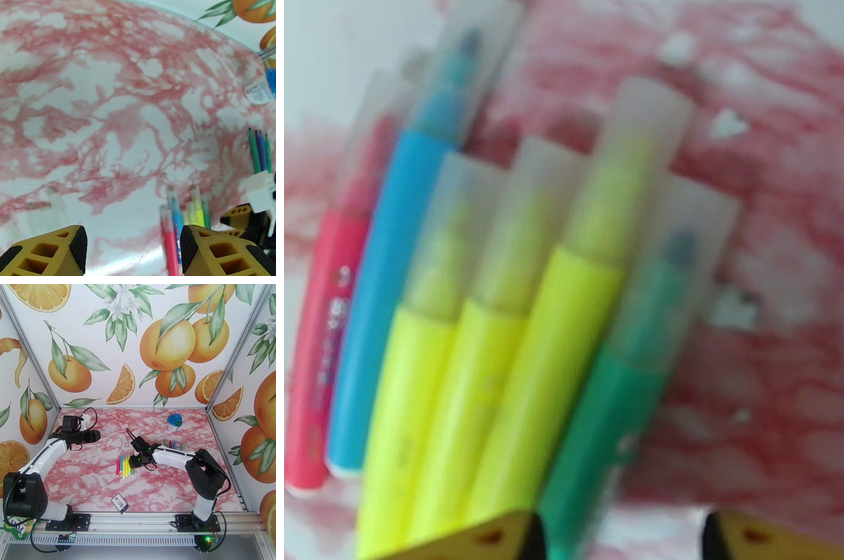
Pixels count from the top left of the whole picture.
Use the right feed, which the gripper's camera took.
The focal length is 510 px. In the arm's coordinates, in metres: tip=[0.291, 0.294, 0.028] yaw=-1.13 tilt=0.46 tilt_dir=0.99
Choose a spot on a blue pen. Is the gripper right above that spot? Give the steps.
Blue pen: pixel (380, 304)
Spot straight below the gripper: (660, 492)
Error right in the picture ≈ -0.063 m
Error up in the picture ≈ 0.044 m
Picture right, in the arm's axes = (cos(yaw), sin(yaw)) = (cos(-1.13), sin(-1.13)) = (0.427, -0.904)
Picture up, in the arm's axes = (-sin(yaw), cos(yaw)) = (0.904, 0.427)
Move = error right × picture right + error up × picture up = -0.063 × (0.427, -0.904) + 0.044 × (0.904, 0.427) = (0.013, 0.076) m
Goal = tip + move = (0.291, 0.294) + (0.013, 0.076) = (0.304, 0.370) m
Length of the move = √(0.013² + 0.076²) = 0.077 m
Lined up (within 0.02 m)? 0.077 ≥ 0.02, so no
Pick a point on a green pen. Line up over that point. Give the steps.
Green pen: pixel (600, 426)
Spot straight below the gripper: (660, 492)
Error right in the picture ≈ -0.010 m
Error up in the picture ≈ 0.020 m
Picture right, in the arm's axes = (cos(yaw), sin(yaw)) = (cos(-1.13), sin(-1.13)) = (0.427, -0.904)
Picture up, in the arm's axes = (-sin(yaw), cos(yaw)) = (0.904, 0.427)
Move = error right × picture right + error up × picture up = -0.010 × (0.427, -0.904) + 0.020 × (0.904, 0.427) = (0.014, 0.018) m
Goal = tip + move = (0.291, 0.294) + (0.014, 0.018) = (0.305, 0.312) m
Length of the move = √(0.014² + 0.018²) = 0.023 m
Lined up before moving (within 0.02 m)? 0.023 ≥ 0.02, so no
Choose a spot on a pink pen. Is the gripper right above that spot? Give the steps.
Pink pen: pixel (326, 340)
Spot straight below the gripper: (660, 492)
Error right in the picture ≈ -0.086 m
Error up in the picture ≈ 0.034 m
Picture right, in the arm's axes = (cos(yaw), sin(yaw)) = (cos(-1.13), sin(-1.13)) = (0.427, -0.904)
Picture up, in the arm's axes = (-sin(yaw), cos(yaw)) = (0.904, 0.427)
Move = error right × picture right + error up × picture up = -0.086 × (0.427, -0.904) + 0.034 × (0.904, 0.427) = (-0.006, 0.092) m
Goal = tip + move = (0.291, 0.294) + (-0.006, 0.092) = (0.285, 0.386) m
Length of the move = √((-0.006)² + 0.092²) = 0.092 m
Lined up (within 0.02 m)? 0.092 ≥ 0.02, so no
